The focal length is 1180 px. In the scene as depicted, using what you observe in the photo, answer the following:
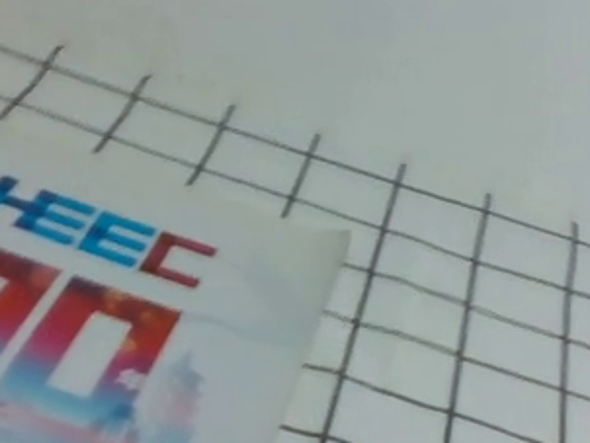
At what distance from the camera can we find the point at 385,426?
0.467m

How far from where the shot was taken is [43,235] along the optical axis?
49.3 cm

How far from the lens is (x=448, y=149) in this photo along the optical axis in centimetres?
63.2

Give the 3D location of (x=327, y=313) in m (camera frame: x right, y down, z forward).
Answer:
(0.014, 0.040, 0.519)

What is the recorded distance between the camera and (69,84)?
618 mm

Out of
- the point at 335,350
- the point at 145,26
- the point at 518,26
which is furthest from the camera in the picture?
the point at 145,26

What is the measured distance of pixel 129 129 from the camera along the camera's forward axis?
599mm

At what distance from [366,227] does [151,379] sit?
0.178 m

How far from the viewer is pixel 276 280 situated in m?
0.514

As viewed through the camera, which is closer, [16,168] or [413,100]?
[16,168]

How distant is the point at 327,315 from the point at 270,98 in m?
0.164

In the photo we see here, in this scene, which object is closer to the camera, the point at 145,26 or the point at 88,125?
the point at 88,125

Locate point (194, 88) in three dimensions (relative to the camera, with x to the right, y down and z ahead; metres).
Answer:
(-0.054, -0.071, 0.644)

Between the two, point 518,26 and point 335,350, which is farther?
point 518,26

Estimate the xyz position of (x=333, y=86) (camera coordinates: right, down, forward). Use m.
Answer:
(0.020, -0.070, 0.628)

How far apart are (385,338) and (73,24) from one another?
257 mm

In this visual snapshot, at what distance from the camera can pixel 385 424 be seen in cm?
46.9

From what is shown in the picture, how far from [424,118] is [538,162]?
64mm

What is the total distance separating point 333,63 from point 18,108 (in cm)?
16.0

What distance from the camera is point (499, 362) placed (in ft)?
1.714

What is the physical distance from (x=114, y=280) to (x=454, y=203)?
0.214 meters

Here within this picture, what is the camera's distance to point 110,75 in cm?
63.5

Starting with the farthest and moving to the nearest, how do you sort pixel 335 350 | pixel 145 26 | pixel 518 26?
pixel 145 26, pixel 518 26, pixel 335 350
